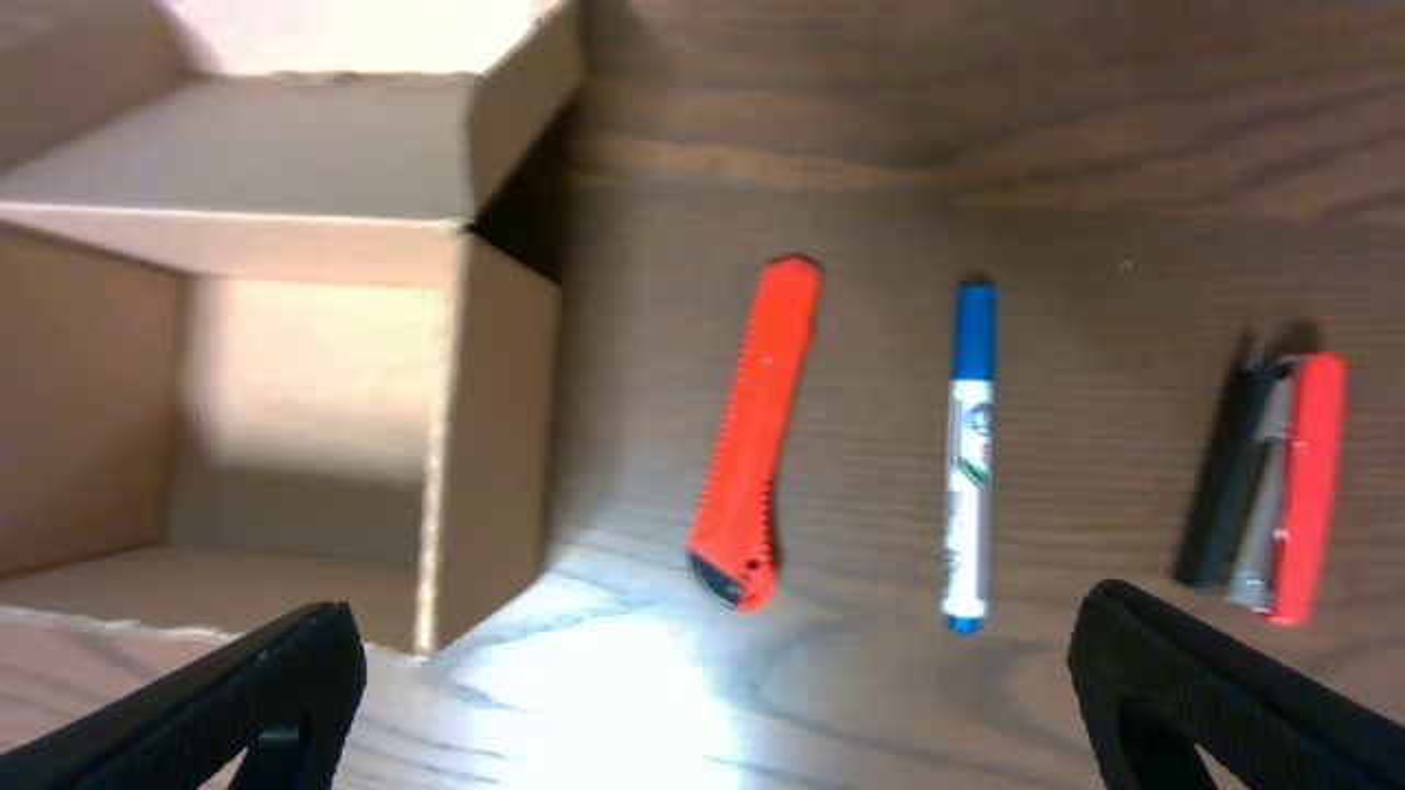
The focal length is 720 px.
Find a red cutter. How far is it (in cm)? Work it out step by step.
Pixel: (734, 540)
Edge pixels: (726, 604), (778, 259)
Size in pixels = √((778 − 726)² + (604 − 259)²) = 349 px
True size ≈ 14.5 cm
Depth = focal length × true size ÷ size in pixels = 720 × 14.5 ÷ 349 = 29.9 cm
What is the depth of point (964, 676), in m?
0.294
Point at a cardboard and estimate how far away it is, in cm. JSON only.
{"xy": [279, 343], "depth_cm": 33.4}
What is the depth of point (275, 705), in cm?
7.9
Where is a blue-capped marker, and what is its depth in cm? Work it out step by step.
Pixel: (973, 360)
Edge pixels: (965, 633), (974, 284)
Size in pixels = √((974 − 965)² + (633 − 284)²) = 349 px
True size ≈ 13.9 cm
Depth = focal length × true size ÷ size in pixels = 720 × 13.9 ÷ 349 = 28.7 cm
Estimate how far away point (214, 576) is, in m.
0.285
